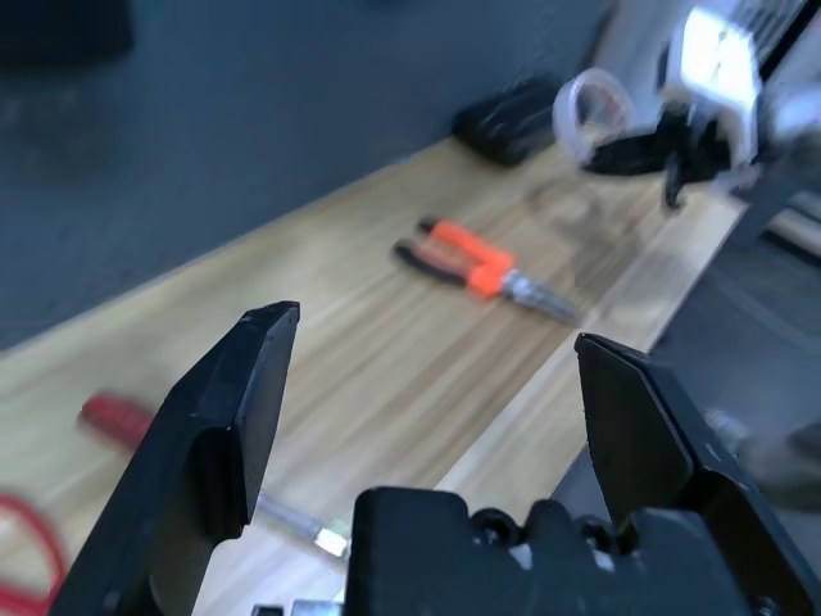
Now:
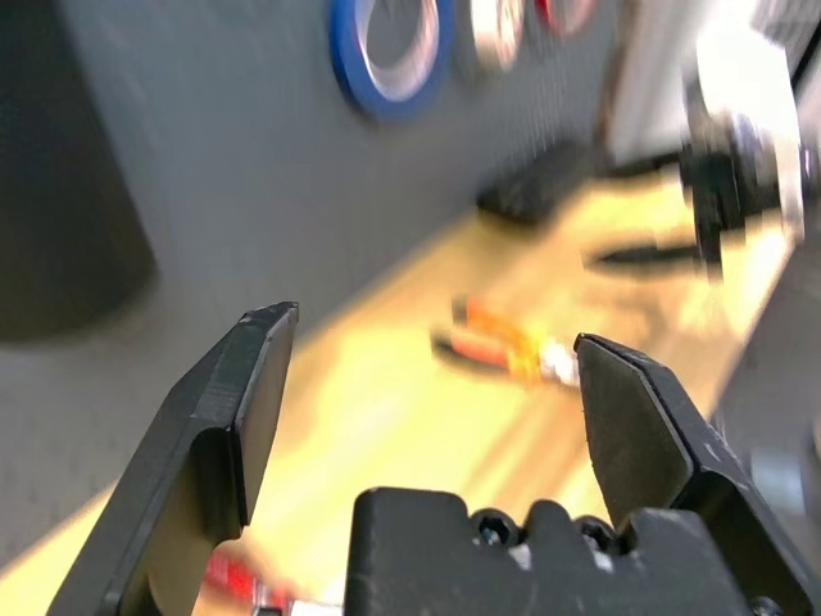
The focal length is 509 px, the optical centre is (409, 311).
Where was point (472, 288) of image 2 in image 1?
[440, 206]
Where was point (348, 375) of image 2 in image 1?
[303, 270]
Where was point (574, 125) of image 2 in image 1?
[555, 70]
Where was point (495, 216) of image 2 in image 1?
[469, 148]
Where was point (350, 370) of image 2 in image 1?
[306, 265]
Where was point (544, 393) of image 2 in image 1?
[498, 308]
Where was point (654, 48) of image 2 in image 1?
[641, 14]
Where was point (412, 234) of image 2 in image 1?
[386, 139]
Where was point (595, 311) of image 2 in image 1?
[557, 242]
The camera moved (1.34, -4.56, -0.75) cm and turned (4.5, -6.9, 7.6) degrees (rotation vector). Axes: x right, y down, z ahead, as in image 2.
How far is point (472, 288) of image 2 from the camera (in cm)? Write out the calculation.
In image 1: (440, 206)
Lens distortion: small
With the camera's turn undone = (440, 206) rotated by (-4.5, 6.9, -7.6) degrees = (490, 239)
Parallax in y = 239 - 288 = -49 px
Pixels from centre = 239 - 311 = -72 px
Depth = (focal length * move down - pixels from centre * move ahead) / parallax = (509 * (-4.56) - (-72) * (-0.75)) / (-49) = (-2321.04 - 54) / (-49) = -2375.04 / (-49) = 48.5 cm
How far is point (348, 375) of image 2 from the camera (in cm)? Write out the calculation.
In image 1: (303, 270)
Lens distortion: small
With the camera's turn undone = (303, 270) rotated by (-4.5, 6.9, -7.6) degrees = (364, 320)
Parallax in y = 320 - 375 = -55 px
Pixels from centre = 320 - 311 = 9 px
Depth = (focal length * move down - pixels from centre * move ahead) / parallax = (509 * (-4.56) - 9 * (-0.75)) / (-55) = (-2321.04 - (-6.75)) / (-55) = -2314.29 / (-55) = 42.1 cm
